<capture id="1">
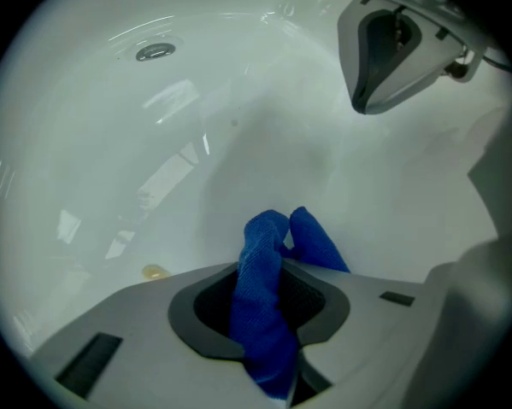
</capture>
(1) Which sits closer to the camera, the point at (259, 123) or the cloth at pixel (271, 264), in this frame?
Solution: cloth at pixel (271, 264)
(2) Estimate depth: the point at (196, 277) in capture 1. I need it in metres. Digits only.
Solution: 0.069
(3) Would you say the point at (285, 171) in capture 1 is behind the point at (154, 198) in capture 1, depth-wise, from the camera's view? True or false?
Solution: True
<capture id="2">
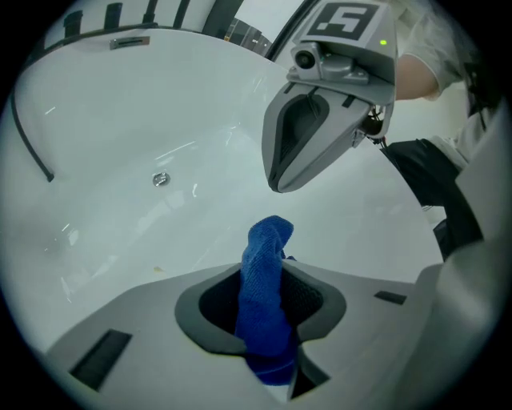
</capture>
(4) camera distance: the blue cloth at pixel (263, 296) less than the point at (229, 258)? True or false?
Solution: True
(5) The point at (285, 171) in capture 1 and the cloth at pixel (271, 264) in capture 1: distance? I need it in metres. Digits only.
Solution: 0.086
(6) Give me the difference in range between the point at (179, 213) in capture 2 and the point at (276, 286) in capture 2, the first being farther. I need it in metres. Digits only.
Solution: 0.284
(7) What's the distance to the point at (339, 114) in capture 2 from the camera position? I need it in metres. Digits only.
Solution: 0.063
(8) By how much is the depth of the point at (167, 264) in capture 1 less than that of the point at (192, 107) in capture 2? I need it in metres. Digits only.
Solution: 0.294
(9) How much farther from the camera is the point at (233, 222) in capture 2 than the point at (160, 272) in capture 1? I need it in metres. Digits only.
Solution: 0.336
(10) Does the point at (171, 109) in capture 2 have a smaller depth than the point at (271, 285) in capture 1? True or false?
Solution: False
